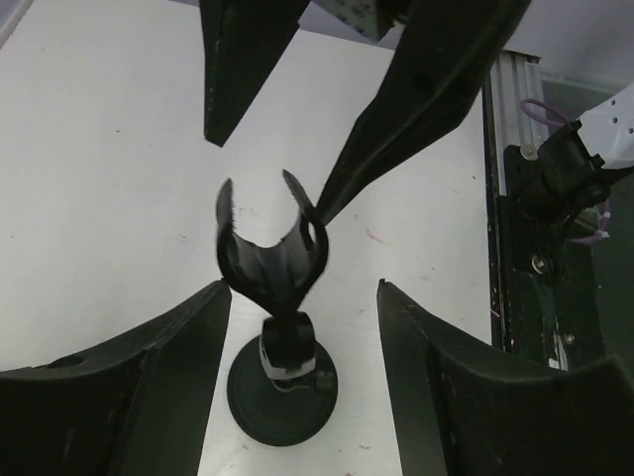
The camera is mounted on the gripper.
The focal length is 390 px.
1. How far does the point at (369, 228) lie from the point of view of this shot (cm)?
50 cm
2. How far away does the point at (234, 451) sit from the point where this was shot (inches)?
15 in
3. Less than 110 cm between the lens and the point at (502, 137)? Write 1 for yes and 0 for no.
1
